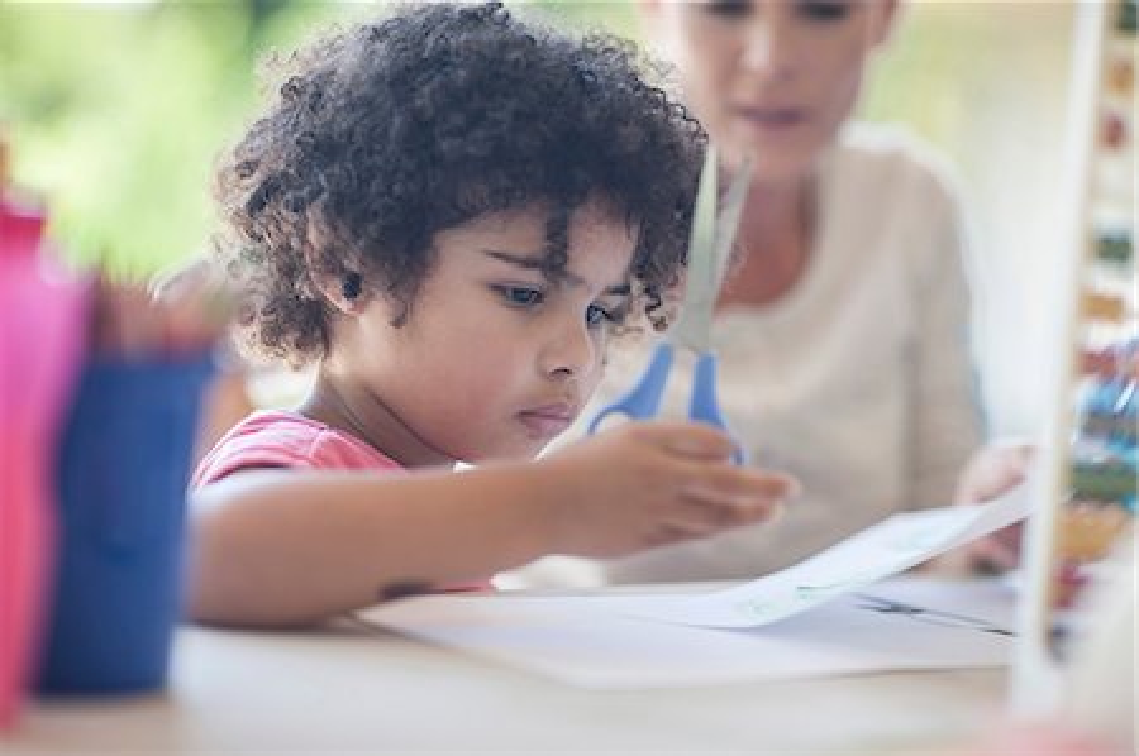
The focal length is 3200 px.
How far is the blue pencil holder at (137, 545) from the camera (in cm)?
89.8
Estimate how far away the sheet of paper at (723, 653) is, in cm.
109.6
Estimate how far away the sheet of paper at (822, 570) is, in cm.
118.7
